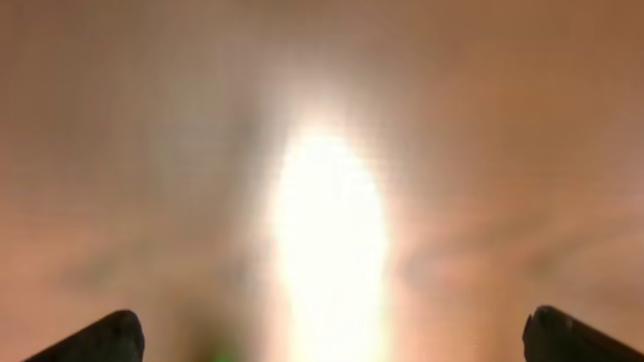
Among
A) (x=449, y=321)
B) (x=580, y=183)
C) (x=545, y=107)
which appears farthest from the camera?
(x=449, y=321)

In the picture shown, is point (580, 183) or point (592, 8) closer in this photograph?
point (592, 8)

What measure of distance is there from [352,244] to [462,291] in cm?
9.4

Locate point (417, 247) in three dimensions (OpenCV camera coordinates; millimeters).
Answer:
(61, 42, 257)

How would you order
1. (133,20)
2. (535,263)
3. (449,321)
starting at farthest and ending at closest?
(449,321) → (535,263) → (133,20)

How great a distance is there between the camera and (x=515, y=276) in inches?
10.99

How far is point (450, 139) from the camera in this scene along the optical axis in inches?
8.62

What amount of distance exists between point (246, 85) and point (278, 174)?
2.02 inches

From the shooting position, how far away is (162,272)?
252 millimetres

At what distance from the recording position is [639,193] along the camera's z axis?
248 millimetres

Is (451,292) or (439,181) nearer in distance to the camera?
(439,181)

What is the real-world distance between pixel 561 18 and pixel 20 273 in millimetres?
326

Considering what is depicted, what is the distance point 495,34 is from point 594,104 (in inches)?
2.92

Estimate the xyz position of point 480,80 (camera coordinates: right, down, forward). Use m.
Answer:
(0.080, -0.050, 0.203)

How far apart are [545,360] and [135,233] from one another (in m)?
0.22

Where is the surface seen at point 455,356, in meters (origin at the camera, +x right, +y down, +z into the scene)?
(0.108, 0.142, 0.322)

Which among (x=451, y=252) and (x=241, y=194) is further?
(x=451, y=252)

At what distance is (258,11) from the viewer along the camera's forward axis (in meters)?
0.18

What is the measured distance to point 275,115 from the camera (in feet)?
0.67

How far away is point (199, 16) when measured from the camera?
0.18m

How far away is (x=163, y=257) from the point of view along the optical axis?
9.71 inches

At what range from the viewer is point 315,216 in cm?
23.9

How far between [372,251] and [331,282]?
3.6 centimetres
